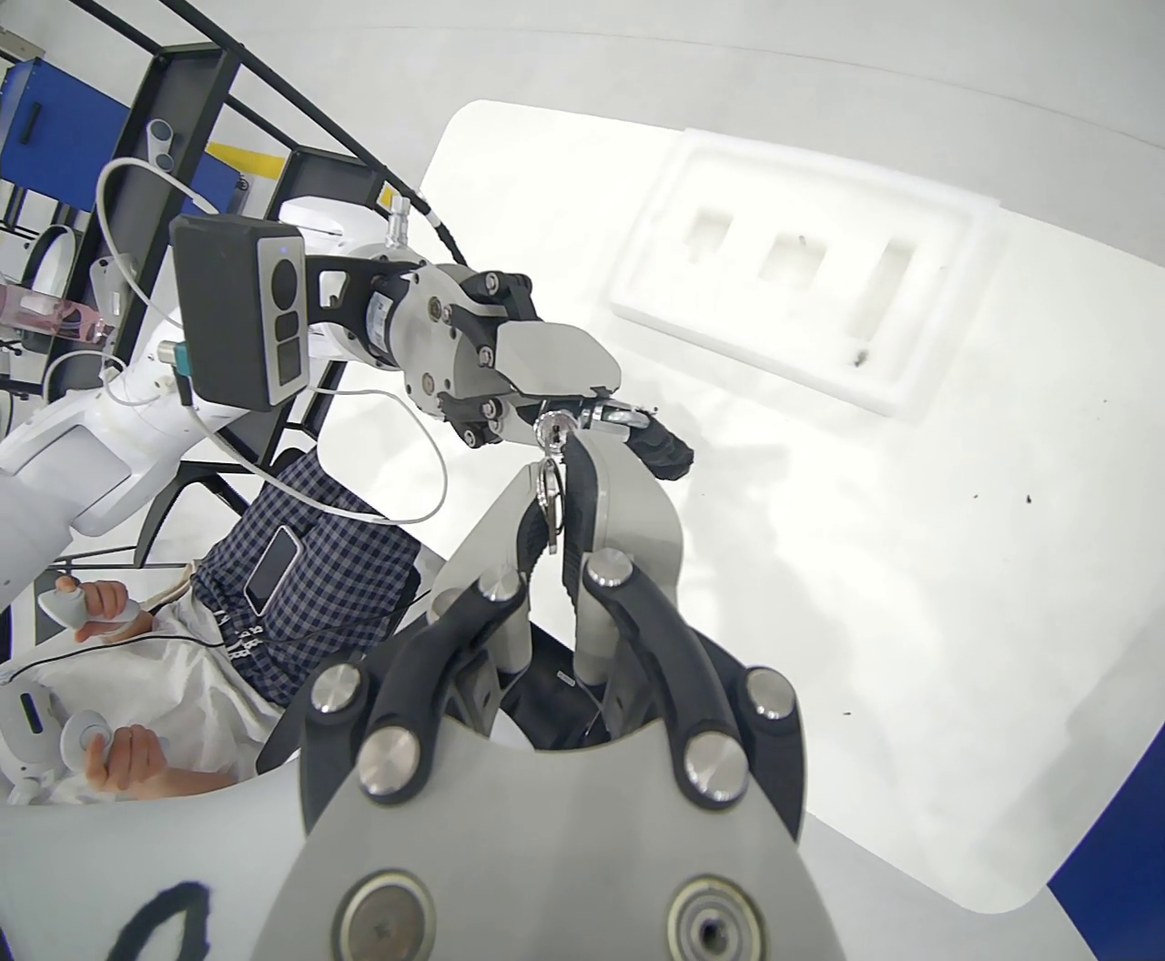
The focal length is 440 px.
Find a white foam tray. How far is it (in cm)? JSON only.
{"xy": [823, 271], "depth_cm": 40.6}
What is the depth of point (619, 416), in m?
0.18
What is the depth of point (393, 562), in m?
0.75
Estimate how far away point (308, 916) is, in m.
0.04
